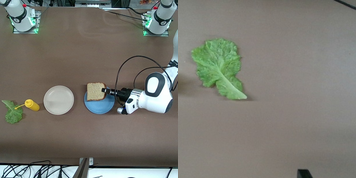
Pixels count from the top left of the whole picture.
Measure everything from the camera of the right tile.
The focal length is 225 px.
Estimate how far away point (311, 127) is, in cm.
56.7
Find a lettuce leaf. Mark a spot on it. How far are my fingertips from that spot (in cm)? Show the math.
Where the fingertips would meet: at (233, 174), depth ≈ 16.4 cm
Lettuce leaf: at (218, 68), depth ≈ 54.1 cm
Forward = object depth − fingertip depth = 54.1 − 16.4 = 37.7 cm
Right of the fingertips ≈ -6.0 cm
Down from the fingertips ≈ -12.0 cm
Distance = √(forward² + right² + down²) = √(37.7² + (-6.0)² + (-12.0)²) = 40.0 cm
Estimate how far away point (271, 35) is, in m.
0.56
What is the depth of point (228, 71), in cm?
55.0
